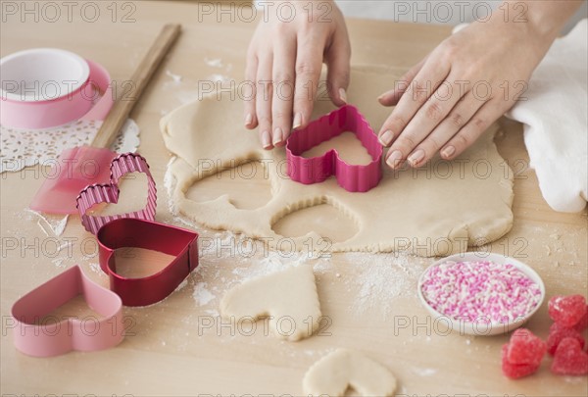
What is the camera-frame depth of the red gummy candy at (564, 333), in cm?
83.9
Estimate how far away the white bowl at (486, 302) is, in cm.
84.9
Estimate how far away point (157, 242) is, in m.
0.90
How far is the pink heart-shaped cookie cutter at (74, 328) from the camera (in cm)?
84.5
